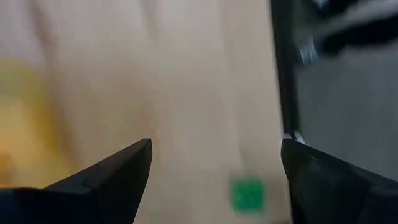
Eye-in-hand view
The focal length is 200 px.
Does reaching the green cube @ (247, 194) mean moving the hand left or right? right
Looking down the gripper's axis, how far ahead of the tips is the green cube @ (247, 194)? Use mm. Looks like 99 mm.
